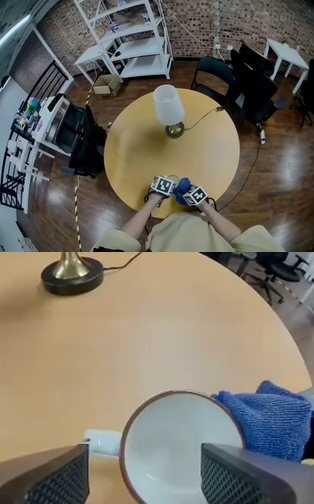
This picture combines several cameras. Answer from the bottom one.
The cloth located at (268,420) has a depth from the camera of 10.3 cm.
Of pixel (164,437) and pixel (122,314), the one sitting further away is pixel (122,314).
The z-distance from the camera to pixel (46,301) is 25.9 cm.
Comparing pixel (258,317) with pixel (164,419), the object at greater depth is pixel (258,317).
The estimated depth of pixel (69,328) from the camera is 23.9 cm.
